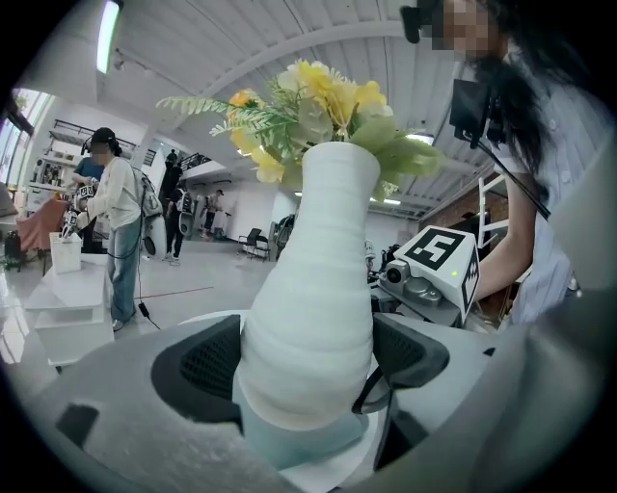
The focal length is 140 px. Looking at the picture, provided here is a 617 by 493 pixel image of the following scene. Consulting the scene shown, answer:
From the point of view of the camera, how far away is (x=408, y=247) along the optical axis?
0.153 metres

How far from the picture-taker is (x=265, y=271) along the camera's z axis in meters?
3.383

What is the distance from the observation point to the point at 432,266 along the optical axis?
0.360 feet

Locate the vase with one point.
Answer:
(315, 241)

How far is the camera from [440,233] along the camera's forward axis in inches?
5.08

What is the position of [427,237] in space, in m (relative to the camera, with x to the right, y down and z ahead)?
(0.136, -0.009, 0.139)

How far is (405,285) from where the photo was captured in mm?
126

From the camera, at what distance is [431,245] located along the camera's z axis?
0.418ft

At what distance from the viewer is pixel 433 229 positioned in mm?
140

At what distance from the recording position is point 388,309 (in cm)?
14.2
